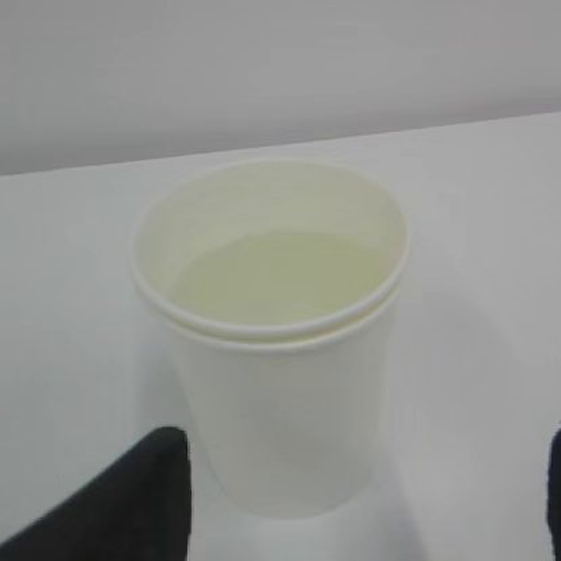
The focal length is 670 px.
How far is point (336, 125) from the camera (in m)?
0.44
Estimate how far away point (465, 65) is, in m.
0.43
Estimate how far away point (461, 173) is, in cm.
38.6
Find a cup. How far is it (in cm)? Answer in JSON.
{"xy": [283, 395], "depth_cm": 15.8}
